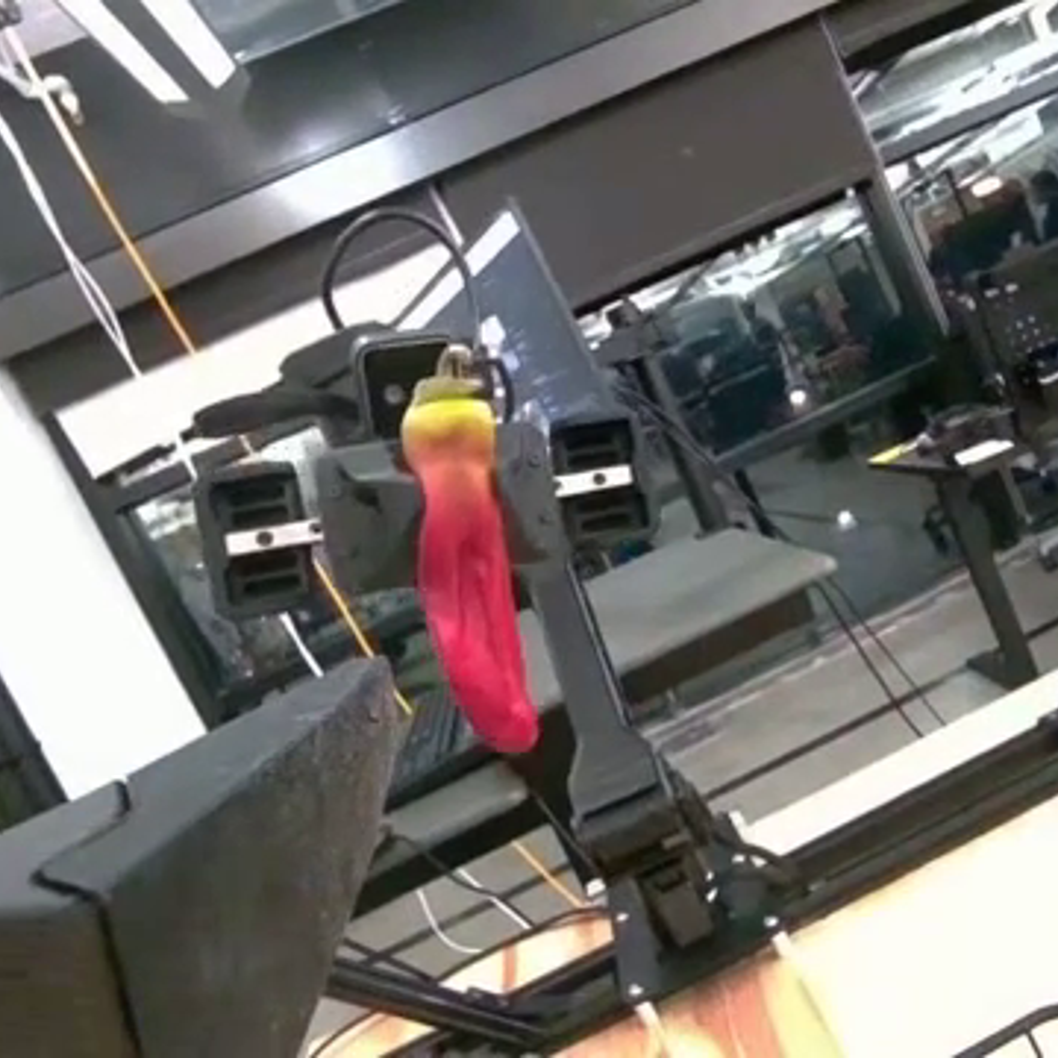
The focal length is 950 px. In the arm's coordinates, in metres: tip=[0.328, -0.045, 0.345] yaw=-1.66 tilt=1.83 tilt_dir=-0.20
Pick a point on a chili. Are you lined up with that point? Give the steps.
Chili: at (474, 592)
Where the gripper would land if lowered straight down: below the image
Error right in the image: about -0.078 m
Error up in the image: about 0.218 m
Image right, in the arm's axes = (cos(yaw), sin(yaw)) = (cos(-1.66), sin(-1.66)) = (-0.089, -0.996)
Image up, in the arm's axes = (-sin(yaw), cos(yaw)) = (0.996, -0.089)
Move = error right * image right + error up * image up = -0.078 * (-0.089, -0.996) + 0.218 * (0.996, -0.089) = (0.224, 0.058) m
Target = tip + move = (0.328, -0.045) + (0.224, 0.058) = (0.552, 0.013) m
Distance to move = sqrt(0.224^2 + 0.058^2) = 0.231 m
Lined up (within 0.02 m)? 0.231 >= 0.02, so no
